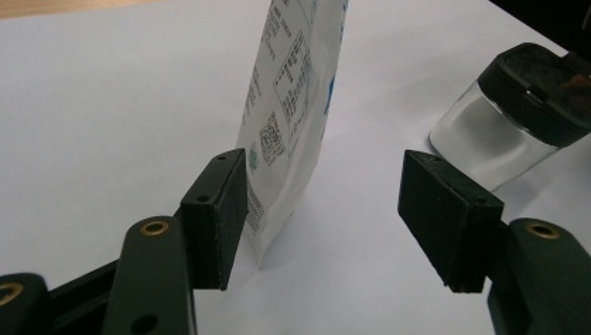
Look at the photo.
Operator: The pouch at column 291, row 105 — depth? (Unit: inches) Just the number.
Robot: 4.6
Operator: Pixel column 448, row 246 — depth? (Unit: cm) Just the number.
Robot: 7.9
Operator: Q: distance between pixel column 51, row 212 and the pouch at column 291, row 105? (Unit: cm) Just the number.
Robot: 14.5
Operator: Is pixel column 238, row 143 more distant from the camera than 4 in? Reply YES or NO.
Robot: YES
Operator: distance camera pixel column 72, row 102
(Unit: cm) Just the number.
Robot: 20.6
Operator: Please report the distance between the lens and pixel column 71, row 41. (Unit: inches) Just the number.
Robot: 9.4
